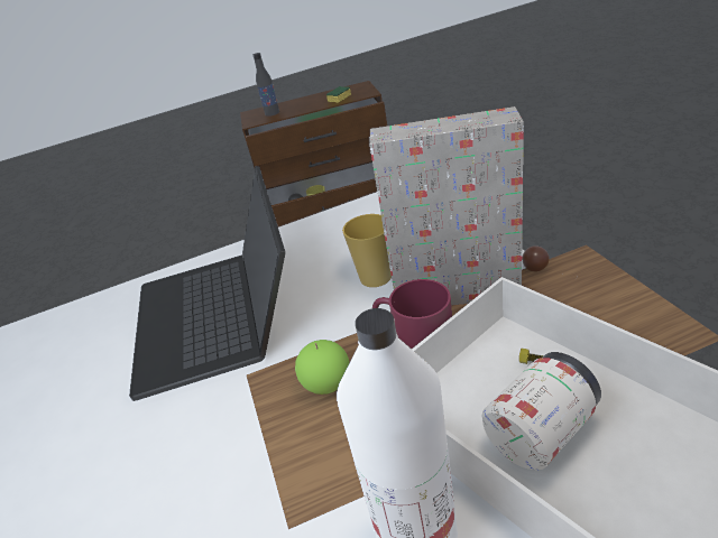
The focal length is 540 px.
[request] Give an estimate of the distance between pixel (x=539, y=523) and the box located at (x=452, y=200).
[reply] about 41.7 cm
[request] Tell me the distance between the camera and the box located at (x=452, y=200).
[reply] about 76.3 cm
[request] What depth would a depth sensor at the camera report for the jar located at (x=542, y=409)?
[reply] about 58.9 cm
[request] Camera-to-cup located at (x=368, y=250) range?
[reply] about 89.1 cm
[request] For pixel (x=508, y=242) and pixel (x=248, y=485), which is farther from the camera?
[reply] pixel (x=508, y=242)
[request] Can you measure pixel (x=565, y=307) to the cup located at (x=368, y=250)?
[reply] about 31.9 cm
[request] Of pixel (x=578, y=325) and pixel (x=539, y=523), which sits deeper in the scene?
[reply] pixel (x=578, y=325)
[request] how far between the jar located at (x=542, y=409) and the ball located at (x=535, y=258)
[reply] about 35.1 cm
